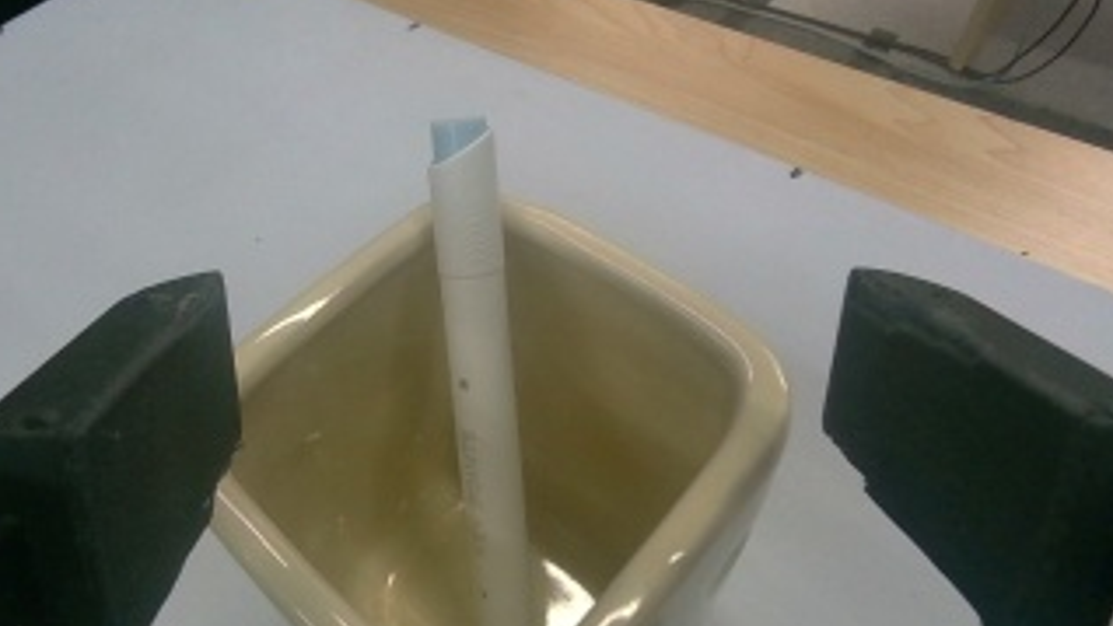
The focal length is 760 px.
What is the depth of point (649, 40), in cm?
39.1
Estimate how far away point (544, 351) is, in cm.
17.0
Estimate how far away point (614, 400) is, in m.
0.16
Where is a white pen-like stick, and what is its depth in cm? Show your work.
Pixel: (460, 173)
Endpoints: (453, 404), (512, 399)
Apparent size = √((512 − 453)² + (404 − 399)²) = 59 px
Real size ≈ 1.1 cm
Depth = focal length × real size / apparent size = 760 × 1.1 / 59 = 14.2 cm
